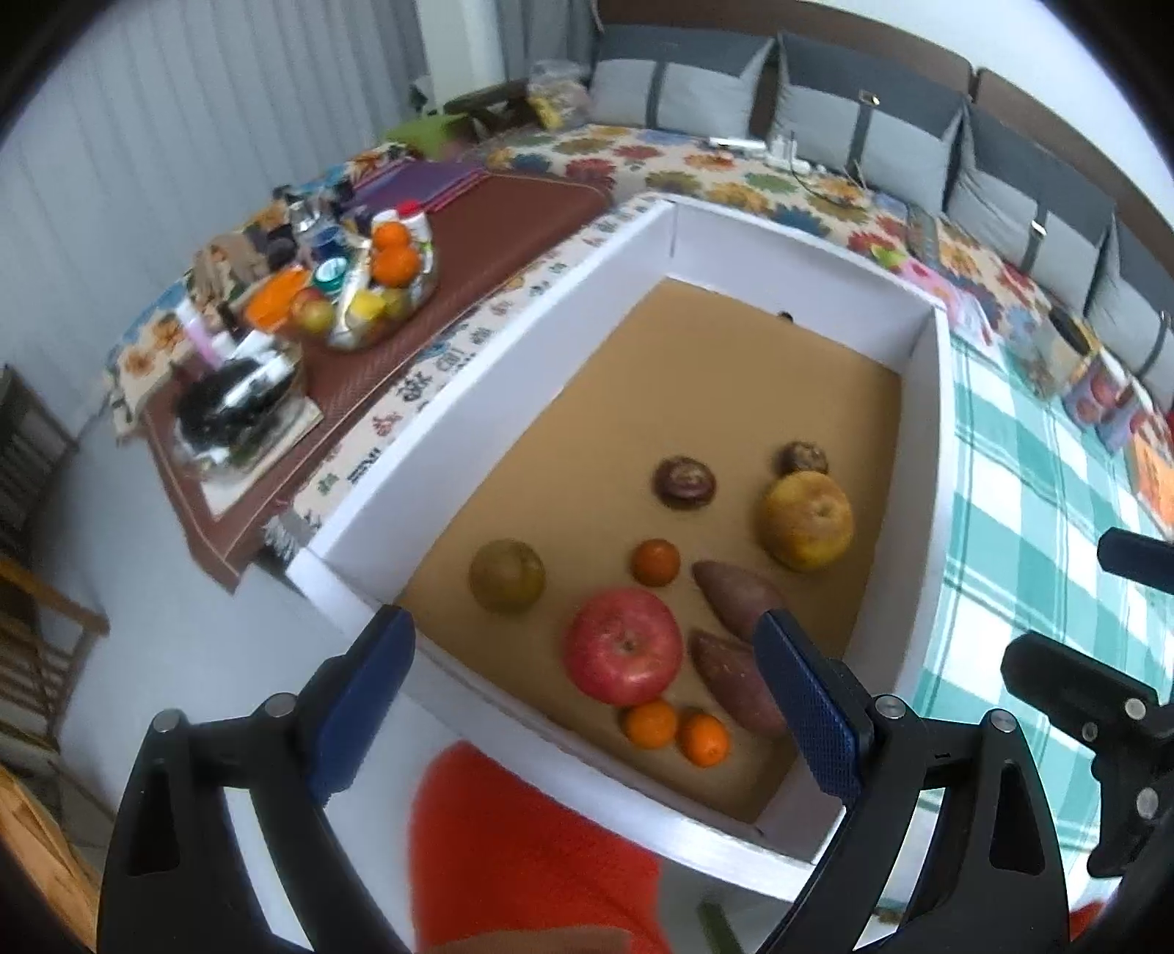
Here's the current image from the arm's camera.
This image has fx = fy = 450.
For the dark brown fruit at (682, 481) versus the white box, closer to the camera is the white box.
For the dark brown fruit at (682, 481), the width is 4.5 cm.
